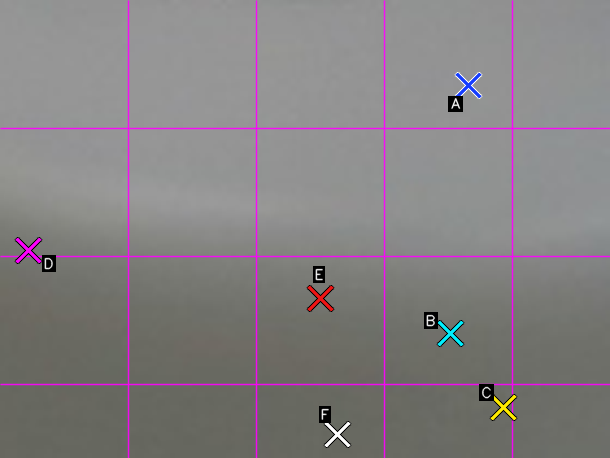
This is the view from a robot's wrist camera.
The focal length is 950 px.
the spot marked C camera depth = 5.0 cm.
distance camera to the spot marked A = 5.4 cm.
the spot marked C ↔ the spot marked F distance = 0.8 cm.
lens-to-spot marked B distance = 4.7 cm.
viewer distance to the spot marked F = 4.9 cm.
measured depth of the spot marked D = 4.4 cm.
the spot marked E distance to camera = 4.5 cm.
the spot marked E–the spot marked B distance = 0.7 cm.
